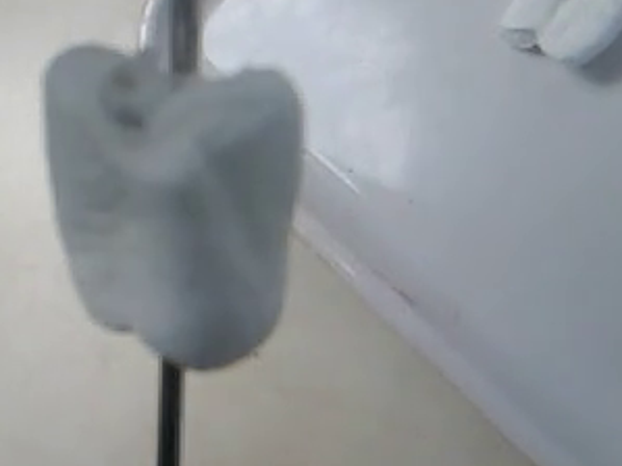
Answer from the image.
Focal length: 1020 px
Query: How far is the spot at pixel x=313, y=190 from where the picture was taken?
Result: 12.0 in.
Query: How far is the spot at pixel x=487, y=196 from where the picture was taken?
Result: 11.3 in.
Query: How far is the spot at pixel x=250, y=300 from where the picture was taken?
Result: 3.8 in.
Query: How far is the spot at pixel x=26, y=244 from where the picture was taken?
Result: 13.4 in.
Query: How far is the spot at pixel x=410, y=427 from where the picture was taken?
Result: 11.0 in.
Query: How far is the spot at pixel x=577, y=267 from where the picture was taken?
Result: 10.8 in.
